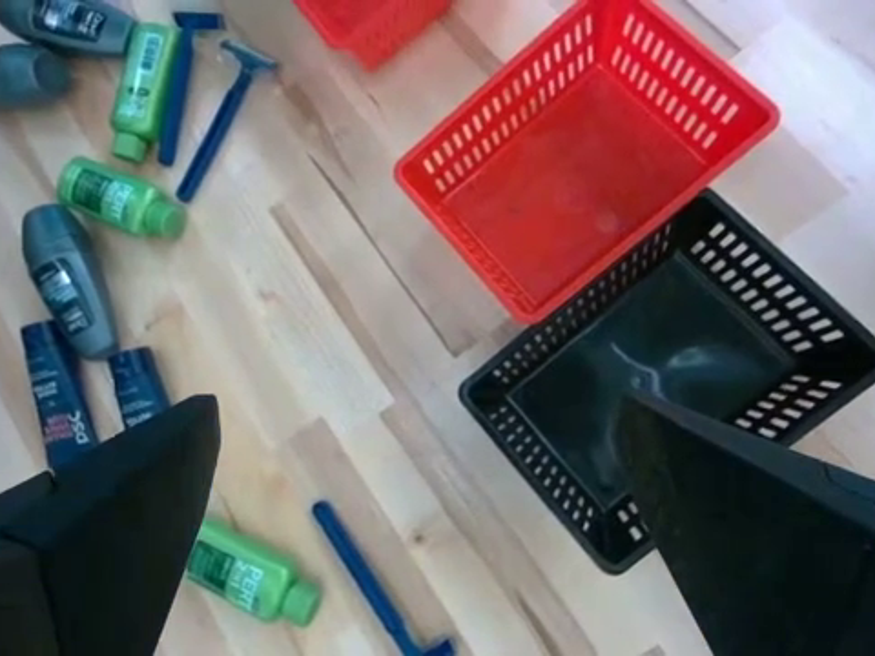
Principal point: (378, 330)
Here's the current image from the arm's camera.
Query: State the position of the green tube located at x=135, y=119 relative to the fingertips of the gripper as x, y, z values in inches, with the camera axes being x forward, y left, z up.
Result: [12.0, 7.0, 6.4]
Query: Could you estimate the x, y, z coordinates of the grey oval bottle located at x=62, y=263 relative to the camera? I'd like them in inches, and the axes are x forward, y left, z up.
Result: [15.7, 8.3, 1.7]
